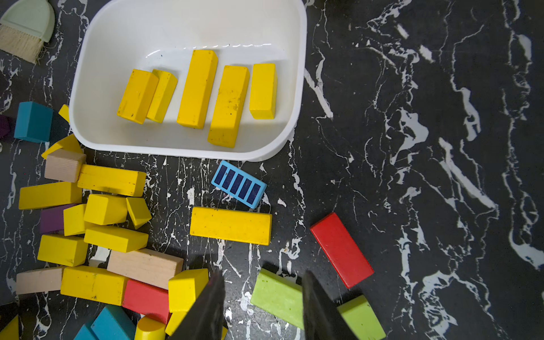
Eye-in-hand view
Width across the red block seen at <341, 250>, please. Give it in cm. 2.9 centimetres
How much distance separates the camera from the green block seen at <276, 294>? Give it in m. 0.189 metres
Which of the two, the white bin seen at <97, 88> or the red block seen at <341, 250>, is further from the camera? the white bin
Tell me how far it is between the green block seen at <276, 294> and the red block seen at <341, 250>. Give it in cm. 7.6 centimetres
